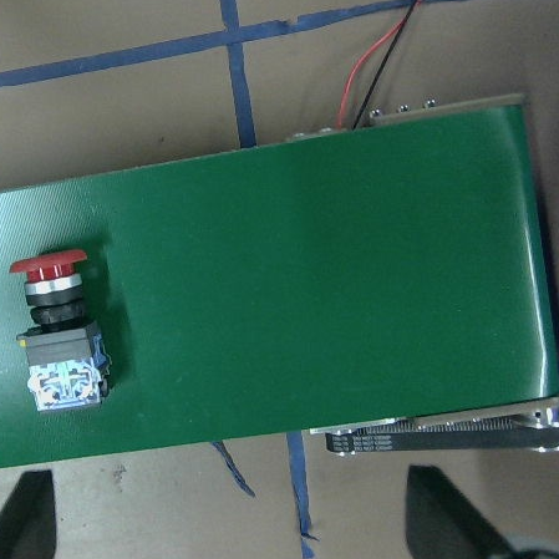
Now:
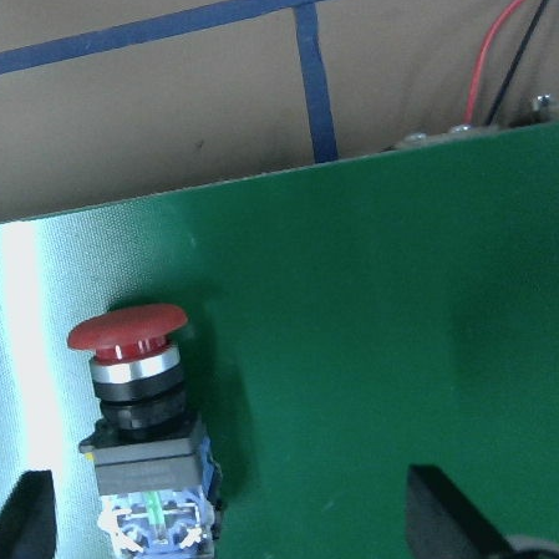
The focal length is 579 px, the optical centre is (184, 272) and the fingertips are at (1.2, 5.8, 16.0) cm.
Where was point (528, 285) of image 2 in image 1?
[361, 232]
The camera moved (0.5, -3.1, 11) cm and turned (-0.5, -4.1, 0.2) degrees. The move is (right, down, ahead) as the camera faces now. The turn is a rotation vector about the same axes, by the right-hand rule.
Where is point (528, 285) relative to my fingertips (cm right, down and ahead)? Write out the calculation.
Match in image 1: (361, 232)
Lens distortion: small
Corrected for the turn = (361, 232) rotated by (0.5, 4.1, -0.2) degrees = (407, 225)
Disparity in x = 407 - 528 = -121 px
Pixels from centre = 407 - 184 = 223 px
Depth = (focal length * move right - pixels from centre * move ahead) / disparity = (579 * 0.5 - 223 * 11) / (-121) = (289.5 - 2453) / (-121) = -2163.5 / (-121) = 17.9 cm
Right of the camera = (x - centre x) * depth / focal length = (528 - 184) * 17.9 / 579 = 10.6 cm
Down from the camera = (y - centre y) * depth / focal length = (285 - 272) * 17.9 / 579 = 0.4 cm
From the fingertips = (right, down, depth) - fingertips = (10.6, 0.4, 17.9) - (1.2, 5.8, 16.0) = (9.4, -5.4, 1.9) cm
Between the fingers? no
